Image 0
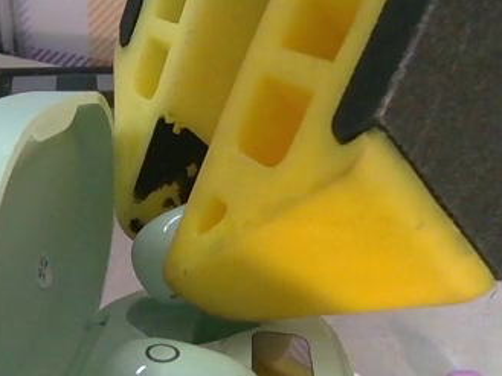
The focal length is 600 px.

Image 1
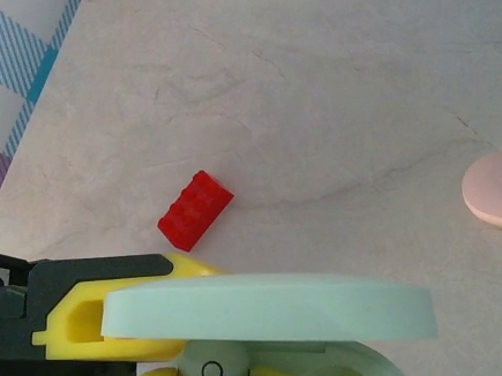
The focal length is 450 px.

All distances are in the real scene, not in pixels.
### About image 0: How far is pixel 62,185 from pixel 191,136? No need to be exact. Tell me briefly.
Looks like 3 centimetres.

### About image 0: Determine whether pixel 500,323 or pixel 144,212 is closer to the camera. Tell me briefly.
pixel 144,212

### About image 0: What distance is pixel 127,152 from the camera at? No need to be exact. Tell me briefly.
Close to 10 centimetres.

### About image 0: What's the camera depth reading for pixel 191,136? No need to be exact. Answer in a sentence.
It's about 10 centimetres away.

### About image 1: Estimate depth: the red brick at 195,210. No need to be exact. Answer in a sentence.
I'd say 37 centimetres.

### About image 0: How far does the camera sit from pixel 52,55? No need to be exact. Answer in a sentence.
The camera is 80 centimetres from pixel 52,55.

